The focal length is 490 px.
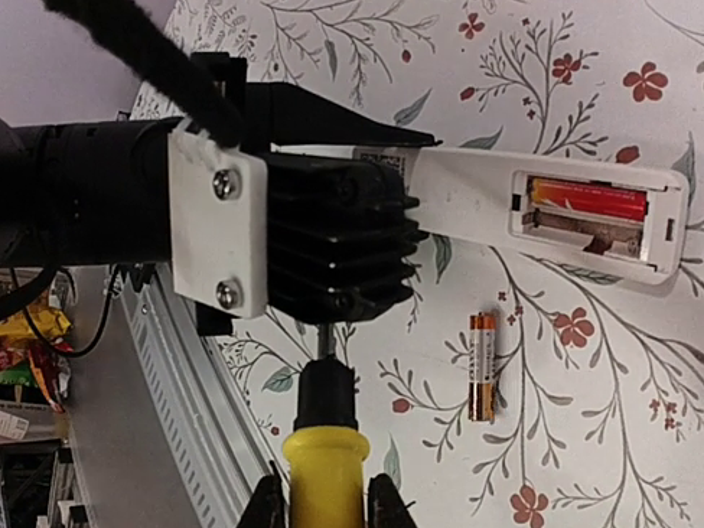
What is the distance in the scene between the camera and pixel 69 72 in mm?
560

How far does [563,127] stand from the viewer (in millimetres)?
179

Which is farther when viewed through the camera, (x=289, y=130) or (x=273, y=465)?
(x=273, y=465)

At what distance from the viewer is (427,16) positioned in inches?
9.24

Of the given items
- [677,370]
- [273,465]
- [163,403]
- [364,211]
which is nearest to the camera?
[364,211]

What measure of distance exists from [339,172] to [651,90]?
13.3 cm

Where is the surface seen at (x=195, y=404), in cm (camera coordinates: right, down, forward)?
(-12.3, 11.3, 36.8)

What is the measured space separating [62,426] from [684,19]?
35.78 inches

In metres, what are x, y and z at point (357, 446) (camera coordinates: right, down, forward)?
(0.001, 0.038, 0.099)

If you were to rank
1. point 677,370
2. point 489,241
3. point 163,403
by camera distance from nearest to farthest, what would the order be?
point 677,370 < point 489,241 < point 163,403

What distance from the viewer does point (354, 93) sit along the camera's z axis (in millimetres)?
272

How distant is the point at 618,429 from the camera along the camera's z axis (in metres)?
0.15

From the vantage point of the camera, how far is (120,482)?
0.49 m

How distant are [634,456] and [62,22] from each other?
707mm

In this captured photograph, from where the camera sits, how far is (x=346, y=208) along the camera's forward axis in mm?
100

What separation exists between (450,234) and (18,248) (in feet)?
0.54

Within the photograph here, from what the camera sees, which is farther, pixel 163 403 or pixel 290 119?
pixel 163 403

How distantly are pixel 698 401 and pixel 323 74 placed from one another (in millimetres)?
267

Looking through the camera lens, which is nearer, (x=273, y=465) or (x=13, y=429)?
(x=273, y=465)

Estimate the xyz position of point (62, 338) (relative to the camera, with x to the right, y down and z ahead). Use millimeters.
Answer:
(-470, 126, 704)

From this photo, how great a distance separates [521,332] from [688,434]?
0.08 meters

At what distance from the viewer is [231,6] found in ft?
1.34

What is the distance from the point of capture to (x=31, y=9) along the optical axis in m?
0.47
